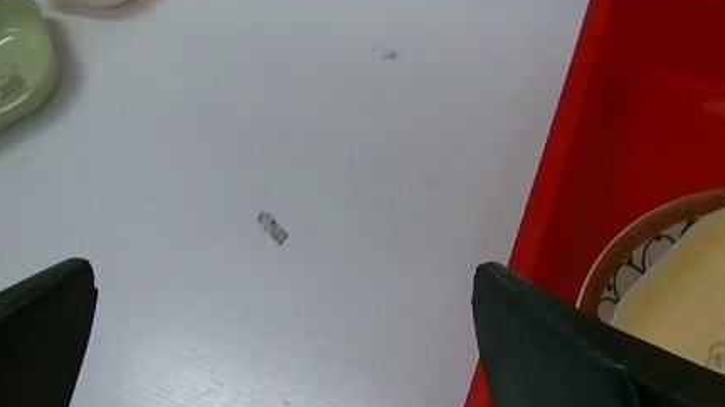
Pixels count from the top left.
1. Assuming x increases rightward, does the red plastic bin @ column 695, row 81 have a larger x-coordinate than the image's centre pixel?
yes
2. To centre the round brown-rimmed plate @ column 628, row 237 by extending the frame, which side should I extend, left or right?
right
